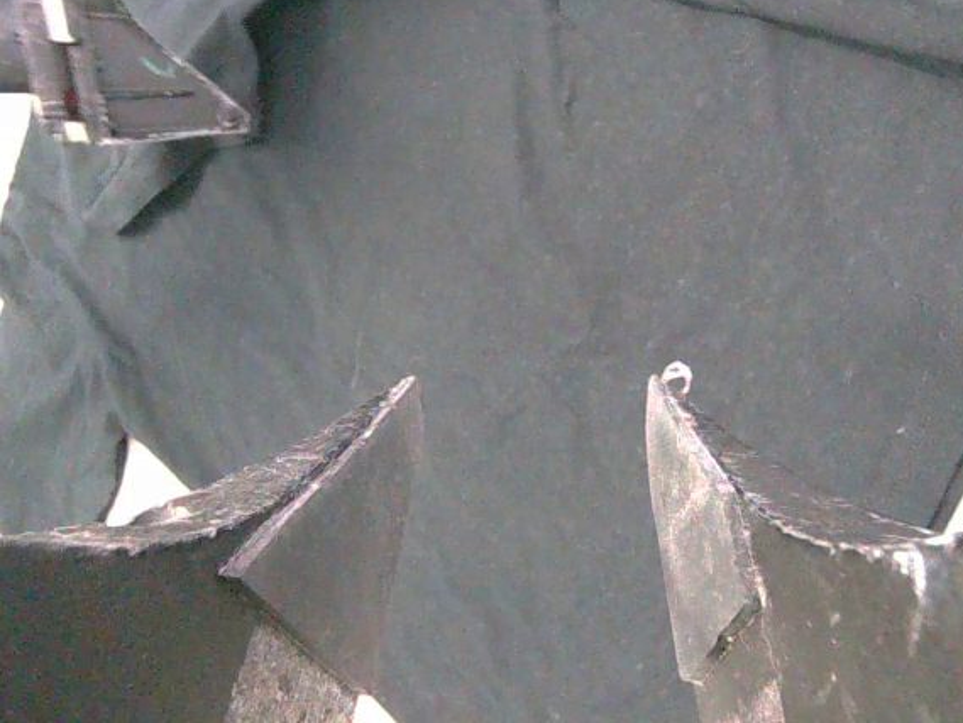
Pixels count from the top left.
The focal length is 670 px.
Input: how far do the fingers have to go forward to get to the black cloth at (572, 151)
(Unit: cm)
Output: 18.0 centimeters
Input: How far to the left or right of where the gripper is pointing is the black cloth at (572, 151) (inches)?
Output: Right by 0.5 inches
